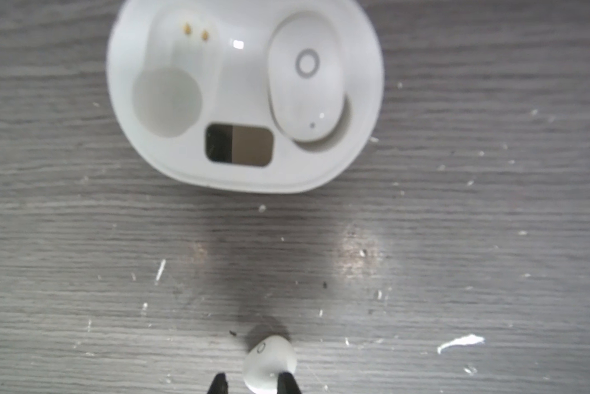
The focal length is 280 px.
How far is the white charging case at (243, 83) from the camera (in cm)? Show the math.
Actual span ≈ 6.0 cm
Opposite edges: (107, 83), (383, 83)
Apparent span = 383 - 107 = 276 px
Depth = focal length * actual span / apparent span = 280 * 6.0 / 276 = 6.1 cm
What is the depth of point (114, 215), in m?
0.093
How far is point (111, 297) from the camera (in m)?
0.106
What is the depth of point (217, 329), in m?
0.108
